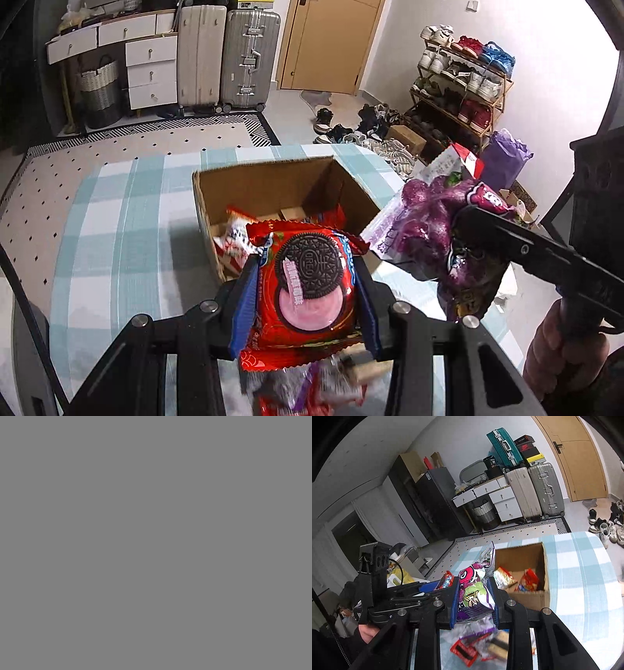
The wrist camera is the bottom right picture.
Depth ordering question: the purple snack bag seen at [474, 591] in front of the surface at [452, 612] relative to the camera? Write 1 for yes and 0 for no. 0
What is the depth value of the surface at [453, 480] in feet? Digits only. 6.6
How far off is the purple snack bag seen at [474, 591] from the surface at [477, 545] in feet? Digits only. 5.4
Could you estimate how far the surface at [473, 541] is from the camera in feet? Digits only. 6.3
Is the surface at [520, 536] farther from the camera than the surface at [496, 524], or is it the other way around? surface at [496, 524]
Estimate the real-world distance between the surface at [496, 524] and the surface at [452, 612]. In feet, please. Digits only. 6.4
